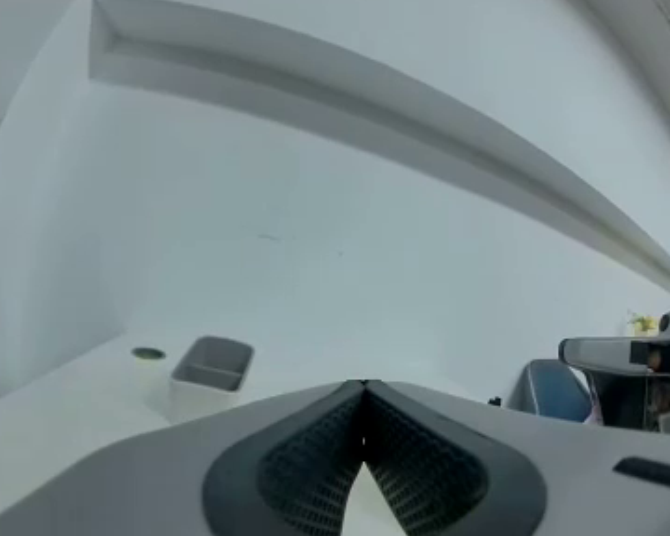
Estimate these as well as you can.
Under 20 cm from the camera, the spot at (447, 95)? No
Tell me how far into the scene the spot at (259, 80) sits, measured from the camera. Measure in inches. 24.5 in
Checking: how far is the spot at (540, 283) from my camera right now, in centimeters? 87.9 cm
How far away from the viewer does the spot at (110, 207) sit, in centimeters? 55.1 cm
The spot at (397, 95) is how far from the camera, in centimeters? 63.6 cm
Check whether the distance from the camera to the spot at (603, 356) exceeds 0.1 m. Yes
